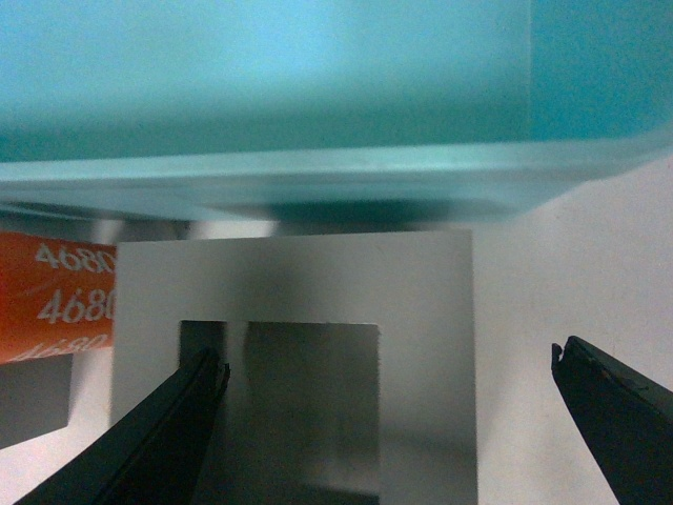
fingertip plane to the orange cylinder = 4 centimetres
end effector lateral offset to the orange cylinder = left: 10 centimetres
